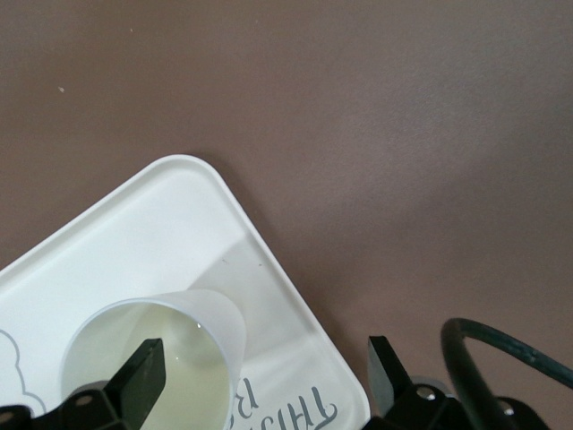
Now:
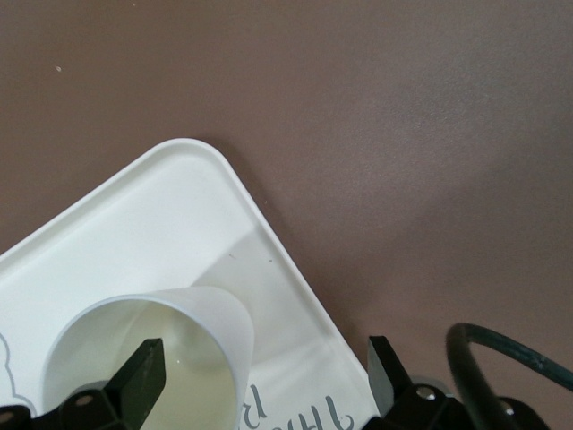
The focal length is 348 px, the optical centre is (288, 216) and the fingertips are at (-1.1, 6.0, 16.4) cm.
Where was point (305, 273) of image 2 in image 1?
[292, 276]
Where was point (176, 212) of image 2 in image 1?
[173, 222]
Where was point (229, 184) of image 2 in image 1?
[221, 196]
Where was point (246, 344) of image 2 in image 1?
[238, 342]
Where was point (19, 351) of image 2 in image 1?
[29, 352]
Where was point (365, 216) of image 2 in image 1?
[347, 223]
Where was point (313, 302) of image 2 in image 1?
[299, 302]
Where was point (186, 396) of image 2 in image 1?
[185, 390]
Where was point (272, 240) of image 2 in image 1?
[262, 247]
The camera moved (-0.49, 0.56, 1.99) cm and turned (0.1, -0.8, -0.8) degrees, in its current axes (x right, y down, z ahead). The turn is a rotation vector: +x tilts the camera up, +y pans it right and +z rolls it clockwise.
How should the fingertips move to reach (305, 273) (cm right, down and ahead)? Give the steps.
In image 1: (292, 276)
Lens distortion: small
Corrected for the turn = (292, 276) rotated by (-0.1, 0.8, 0.8) degrees = (296, 277)
Shift in x = 296 − 305 = -9 px, too small to triangulate
Depth by eye ≈ 20.6 cm
Right of the camera = (x − centre x) × depth / focal length = (305 − 288) × 20.6 / 348 = 1.0 cm
Down from the camera = (y − centre y) × depth / focal length = (273 − 216) × 20.6 / 348 = 3.4 cm
Offset = (right, down, depth) − fingertips = (1.0, 3.4, 20.6) − (-1.1, 6.0, 16.4) = (2.1, -2.6, 4.2) cm
If I closed now, would that point be between the fingertips? no
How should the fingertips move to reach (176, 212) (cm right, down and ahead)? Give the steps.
In image 1: (173, 222)
Lens distortion: small
Corrected for the turn = (173, 222) rotated by (-0.1, 0.8, 0.8) degrees = (178, 221)
Shift in y = 221 − 212 = 9 px, too small to triangulate
Depth by eye ≈ 21.1 cm
Right of the camera = (x − centre x) × depth / focal length = (176 − 288) × 21.1 / 348 = -6.8 cm
Down from the camera = (y − centre y) × depth / focal length = (212 − 216) × 21.1 / 348 = -0.2 cm
Offset = (right, down, depth) − fingertips = (-6.8, -0.2, 21.1) − (-1.1, 6.0, 16.4) = (-5.7, -6.2, 4.7) cm
If I closed now, would that point be between the fingertips? no
